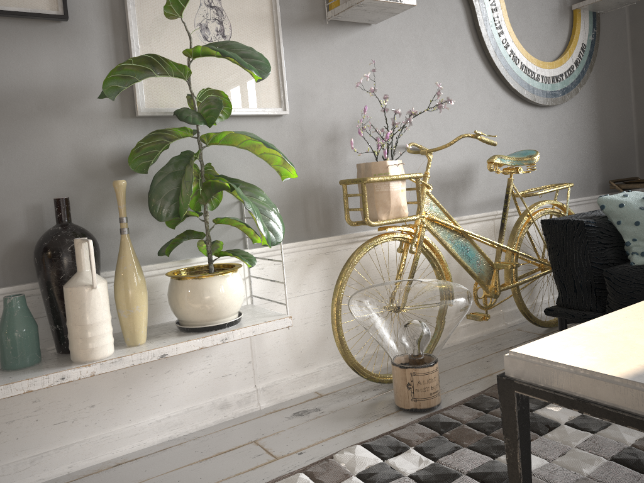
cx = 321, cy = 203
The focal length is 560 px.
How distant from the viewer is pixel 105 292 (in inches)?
60.4

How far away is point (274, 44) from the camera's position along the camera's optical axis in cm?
213

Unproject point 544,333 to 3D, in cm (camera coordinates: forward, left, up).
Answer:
(269, -107, -63)

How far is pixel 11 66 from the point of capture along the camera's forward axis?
5.46ft

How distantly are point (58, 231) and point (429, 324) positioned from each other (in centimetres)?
115

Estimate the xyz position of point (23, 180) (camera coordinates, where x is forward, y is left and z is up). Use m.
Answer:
(1.68, 0.90, 0.07)

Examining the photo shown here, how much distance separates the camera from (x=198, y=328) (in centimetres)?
170

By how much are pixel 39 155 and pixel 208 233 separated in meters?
0.56

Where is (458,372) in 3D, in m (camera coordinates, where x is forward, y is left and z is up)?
(2.26, -0.55, -0.69)

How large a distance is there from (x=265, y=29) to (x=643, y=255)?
1.67 metres

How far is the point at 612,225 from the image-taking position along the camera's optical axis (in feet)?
7.36

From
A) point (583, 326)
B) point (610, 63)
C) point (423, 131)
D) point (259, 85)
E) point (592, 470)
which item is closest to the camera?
point (583, 326)

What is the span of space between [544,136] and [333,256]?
1.54m

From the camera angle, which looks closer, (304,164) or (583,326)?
(583,326)

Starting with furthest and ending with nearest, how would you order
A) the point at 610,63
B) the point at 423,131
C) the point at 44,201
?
the point at 610,63 > the point at 423,131 > the point at 44,201

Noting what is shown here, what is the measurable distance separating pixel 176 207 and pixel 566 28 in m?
2.62

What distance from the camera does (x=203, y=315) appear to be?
5.56ft

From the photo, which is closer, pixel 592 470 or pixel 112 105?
pixel 592 470

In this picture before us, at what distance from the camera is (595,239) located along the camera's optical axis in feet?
7.19

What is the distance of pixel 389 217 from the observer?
84.7 inches

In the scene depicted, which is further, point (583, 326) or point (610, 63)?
point (610, 63)

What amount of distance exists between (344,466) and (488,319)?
144cm

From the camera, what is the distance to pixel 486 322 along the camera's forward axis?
2767 mm
